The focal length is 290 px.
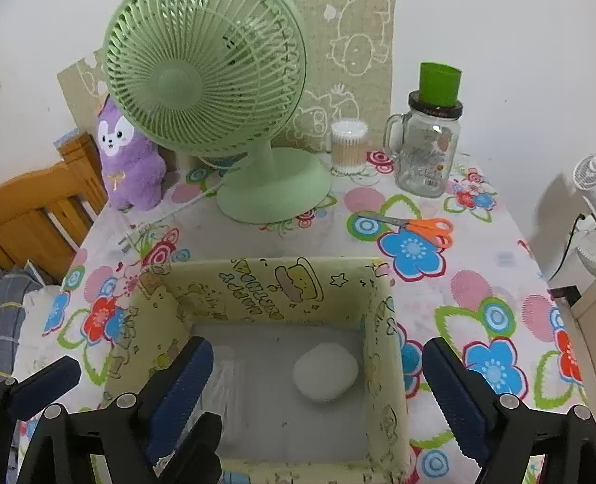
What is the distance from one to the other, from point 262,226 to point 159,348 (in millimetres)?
213

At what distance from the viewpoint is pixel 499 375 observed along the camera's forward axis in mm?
208

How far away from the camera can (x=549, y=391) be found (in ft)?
0.589

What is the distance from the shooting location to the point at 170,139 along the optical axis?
0.888 feet

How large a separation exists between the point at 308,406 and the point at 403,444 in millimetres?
115

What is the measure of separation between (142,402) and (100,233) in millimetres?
478

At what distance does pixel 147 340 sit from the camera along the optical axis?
203 mm

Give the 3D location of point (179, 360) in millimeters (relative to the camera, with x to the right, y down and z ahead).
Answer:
(-43, 42, 92)

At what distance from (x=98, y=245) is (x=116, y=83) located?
0.289 m

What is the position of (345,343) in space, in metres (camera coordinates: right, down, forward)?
(0.042, 0.092, 0.250)

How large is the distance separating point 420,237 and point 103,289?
1.430 feet

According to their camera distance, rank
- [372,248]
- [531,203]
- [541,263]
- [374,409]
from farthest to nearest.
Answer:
1. [541,263]
2. [531,203]
3. [372,248]
4. [374,409]

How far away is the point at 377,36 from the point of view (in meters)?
0.347

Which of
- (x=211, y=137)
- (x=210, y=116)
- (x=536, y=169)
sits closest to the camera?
(x=210, y=116)

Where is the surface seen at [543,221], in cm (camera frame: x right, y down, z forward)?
(67.9, -7.3, 59.4)

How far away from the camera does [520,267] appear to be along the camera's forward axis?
0.287m

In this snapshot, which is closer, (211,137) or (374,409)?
(374,409)

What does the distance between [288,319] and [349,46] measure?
393mm

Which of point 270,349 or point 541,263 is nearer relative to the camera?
point 270,349

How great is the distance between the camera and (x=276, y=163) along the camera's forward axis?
0.433 meters

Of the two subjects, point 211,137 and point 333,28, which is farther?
point 333,28

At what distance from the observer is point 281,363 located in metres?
0.244

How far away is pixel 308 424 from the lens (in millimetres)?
206
